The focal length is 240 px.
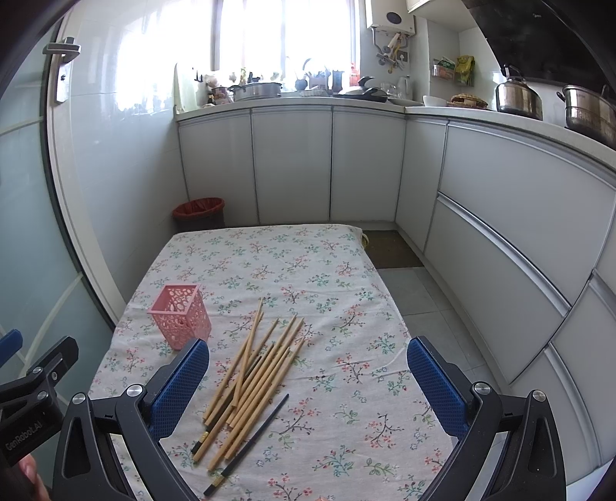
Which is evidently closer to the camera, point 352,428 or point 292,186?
point 352,428

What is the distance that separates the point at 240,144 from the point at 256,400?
44.70 inches

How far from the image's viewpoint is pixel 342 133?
1.04 m

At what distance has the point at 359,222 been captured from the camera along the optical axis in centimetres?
135.5

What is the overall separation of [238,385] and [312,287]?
267 millimetres

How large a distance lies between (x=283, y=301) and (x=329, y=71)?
1659 mm

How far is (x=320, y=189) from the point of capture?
47.90 inches

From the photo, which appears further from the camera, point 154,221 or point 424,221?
point 424,221

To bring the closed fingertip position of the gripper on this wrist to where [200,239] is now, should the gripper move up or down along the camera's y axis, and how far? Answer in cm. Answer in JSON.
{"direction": "up", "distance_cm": 13.4}

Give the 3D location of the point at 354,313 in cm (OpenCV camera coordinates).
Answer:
(8.7, 8.2, 44.8)

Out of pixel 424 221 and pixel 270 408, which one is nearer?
pixel 270 408

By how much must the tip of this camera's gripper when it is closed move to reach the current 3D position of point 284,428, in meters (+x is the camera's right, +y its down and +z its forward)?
(-0.035, 0.177, 0.140)

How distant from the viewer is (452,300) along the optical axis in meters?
0.87

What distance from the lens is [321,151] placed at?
1096 mm

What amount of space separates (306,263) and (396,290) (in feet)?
1.85

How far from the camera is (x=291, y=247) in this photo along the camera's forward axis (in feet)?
2.13

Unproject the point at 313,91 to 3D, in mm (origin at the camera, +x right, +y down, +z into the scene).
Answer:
(25, -1179, 1240)

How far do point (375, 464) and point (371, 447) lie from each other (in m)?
0.03

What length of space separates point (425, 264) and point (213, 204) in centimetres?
112.2

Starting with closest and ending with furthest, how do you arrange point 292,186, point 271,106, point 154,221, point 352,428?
point 352,428, point 154,221, point 271,106, point 292,186

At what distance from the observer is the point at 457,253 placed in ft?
2.56

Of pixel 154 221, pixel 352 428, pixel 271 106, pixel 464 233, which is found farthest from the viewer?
pixel 271 106

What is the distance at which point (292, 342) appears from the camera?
399 mm

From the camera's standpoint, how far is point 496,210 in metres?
0.54

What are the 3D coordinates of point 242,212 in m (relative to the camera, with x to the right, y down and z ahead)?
(-0.369, -0.324, 1.255)

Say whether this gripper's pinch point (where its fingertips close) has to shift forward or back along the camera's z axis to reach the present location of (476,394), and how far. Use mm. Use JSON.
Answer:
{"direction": "back", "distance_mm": 70}

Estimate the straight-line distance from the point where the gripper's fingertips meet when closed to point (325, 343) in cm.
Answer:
28.3
